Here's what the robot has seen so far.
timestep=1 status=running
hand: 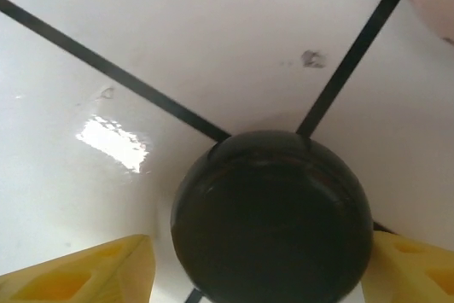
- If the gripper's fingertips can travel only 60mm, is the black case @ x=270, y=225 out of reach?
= No
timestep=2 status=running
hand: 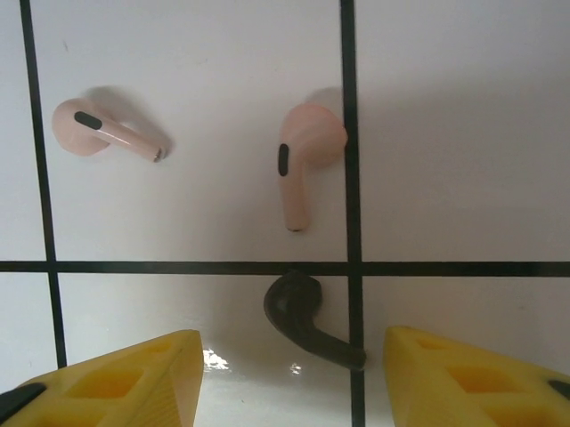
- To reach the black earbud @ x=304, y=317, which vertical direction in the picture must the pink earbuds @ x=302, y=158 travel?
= down
